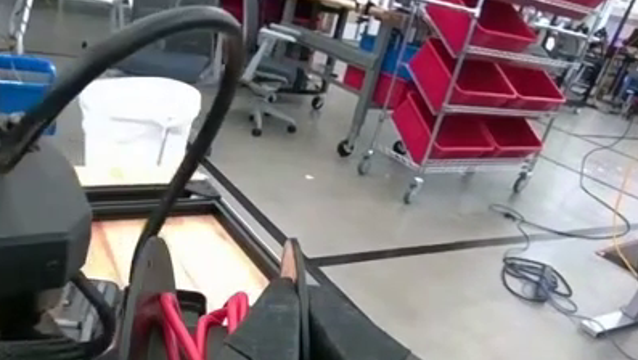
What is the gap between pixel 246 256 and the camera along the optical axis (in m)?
0.704

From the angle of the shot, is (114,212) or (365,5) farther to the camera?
(365,5)

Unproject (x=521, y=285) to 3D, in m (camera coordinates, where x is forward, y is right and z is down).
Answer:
(2.618, 0.963, 0.513)

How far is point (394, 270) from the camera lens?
2423mm

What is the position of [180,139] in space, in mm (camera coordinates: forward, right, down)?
(1924, -524, -154)

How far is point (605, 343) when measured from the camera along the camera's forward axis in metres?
2.332

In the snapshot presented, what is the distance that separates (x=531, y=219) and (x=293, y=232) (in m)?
1.798

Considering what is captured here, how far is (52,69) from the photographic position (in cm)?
198.6

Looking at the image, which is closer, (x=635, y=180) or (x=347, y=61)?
(x=347, y=61)

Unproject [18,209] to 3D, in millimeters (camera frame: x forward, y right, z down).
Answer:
(171, -106, 10)

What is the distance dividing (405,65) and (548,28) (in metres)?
0.967

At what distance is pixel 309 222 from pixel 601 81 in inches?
193.14

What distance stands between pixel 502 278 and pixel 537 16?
6.716ft

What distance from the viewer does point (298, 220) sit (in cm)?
263.7

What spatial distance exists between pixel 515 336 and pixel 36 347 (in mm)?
2255

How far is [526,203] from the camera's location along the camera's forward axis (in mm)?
3818

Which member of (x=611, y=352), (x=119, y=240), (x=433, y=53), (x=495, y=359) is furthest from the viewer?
(x=433, y=53)

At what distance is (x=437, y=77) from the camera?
10.425 ft

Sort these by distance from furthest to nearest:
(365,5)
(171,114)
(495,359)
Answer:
(365,5) > (495,359) > (171,114)

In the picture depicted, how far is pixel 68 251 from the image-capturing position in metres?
0.177

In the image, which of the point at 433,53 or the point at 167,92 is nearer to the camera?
the point at 167,92

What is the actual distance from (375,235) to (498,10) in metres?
1.532

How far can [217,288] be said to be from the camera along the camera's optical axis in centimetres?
61.8
